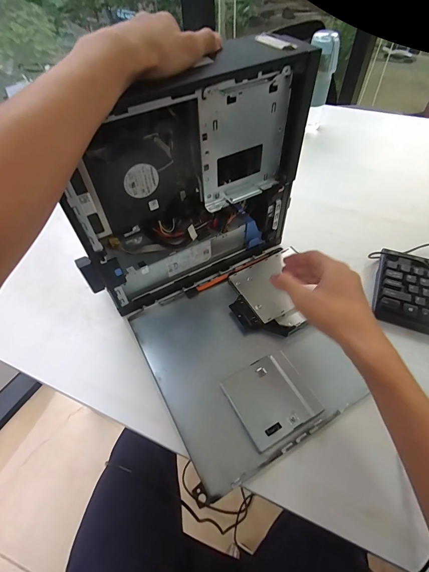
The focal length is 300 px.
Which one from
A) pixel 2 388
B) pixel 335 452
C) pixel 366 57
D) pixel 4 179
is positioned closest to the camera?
pixel 4 179

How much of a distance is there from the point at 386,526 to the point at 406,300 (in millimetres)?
285

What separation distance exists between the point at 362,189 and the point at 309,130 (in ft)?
0.77

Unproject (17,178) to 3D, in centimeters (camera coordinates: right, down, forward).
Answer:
(-11.8, -6.5, 17.7)

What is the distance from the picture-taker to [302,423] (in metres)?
0.35

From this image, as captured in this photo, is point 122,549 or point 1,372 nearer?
point 122,549

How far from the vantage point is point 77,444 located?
104.3cm

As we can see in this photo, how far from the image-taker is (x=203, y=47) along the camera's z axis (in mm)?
297

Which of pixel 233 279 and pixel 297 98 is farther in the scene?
pixel 233 279

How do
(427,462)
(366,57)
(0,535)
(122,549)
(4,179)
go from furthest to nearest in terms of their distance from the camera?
(366,57) > (0,535) > (122,549) > (427,462) > (4,179)

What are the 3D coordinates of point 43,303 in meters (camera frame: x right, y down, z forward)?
(-0.284, 0.029, 0.492)

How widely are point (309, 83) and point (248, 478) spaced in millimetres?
457

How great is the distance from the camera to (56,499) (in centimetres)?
95.3

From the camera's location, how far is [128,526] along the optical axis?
1.627 ft

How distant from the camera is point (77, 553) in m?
0.47

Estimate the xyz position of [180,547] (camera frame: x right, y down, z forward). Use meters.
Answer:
(-0.058, 0.452, 0.511)

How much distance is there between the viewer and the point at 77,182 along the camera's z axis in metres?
0.30

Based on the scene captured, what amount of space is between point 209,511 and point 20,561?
0.57 metres

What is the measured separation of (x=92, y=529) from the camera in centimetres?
49.6

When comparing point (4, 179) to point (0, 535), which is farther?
point (0, 535)

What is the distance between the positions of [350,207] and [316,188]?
0.08 m

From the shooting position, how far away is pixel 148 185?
13.92 inches

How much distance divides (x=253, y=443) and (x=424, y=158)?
0.83 m
